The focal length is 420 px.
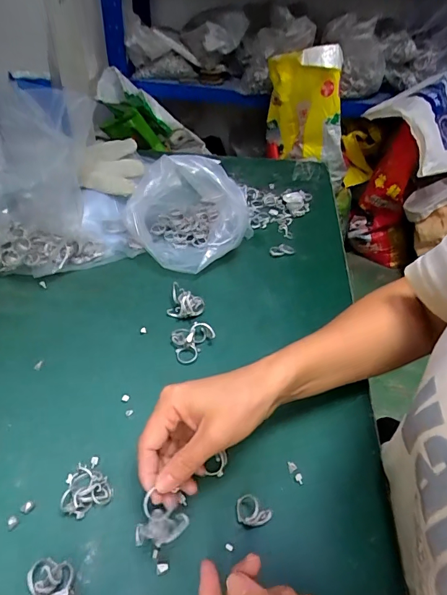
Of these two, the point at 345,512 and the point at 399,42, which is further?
the point at 399,42

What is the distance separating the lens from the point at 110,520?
0.327 meters

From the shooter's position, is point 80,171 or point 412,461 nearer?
point 412,461

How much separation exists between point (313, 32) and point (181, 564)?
5.304 ft

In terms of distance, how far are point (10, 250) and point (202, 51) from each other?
138.9 cm

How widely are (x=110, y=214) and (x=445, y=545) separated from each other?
1.829 feet

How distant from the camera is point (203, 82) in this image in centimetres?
177.5

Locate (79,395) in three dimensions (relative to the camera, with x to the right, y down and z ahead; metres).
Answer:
(-0.143, 0.097, 0.412)

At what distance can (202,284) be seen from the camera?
0.533 metres

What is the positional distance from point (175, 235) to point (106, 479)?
35.5 centimetres

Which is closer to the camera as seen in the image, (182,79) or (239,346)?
(239,346)

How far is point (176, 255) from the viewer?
56.6 cm

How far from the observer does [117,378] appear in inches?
16.81

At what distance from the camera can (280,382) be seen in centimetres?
31.3

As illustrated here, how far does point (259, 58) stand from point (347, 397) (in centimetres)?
141.9

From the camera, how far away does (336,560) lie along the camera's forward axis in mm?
316

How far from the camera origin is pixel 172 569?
301mm

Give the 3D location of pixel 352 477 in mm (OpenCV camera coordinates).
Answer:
(112, 157, 362)

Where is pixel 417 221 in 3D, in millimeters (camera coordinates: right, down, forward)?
(705, -275, 1509)

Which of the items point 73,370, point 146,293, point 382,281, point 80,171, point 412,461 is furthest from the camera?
point 382,281

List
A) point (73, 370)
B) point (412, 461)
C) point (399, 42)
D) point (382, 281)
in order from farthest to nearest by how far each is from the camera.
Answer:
1. point (382, 281)
2. point (399, 42)
3. point (73, 370)
4. point (412, 461)

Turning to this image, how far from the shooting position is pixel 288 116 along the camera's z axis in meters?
1.473

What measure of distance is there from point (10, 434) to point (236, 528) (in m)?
0.219
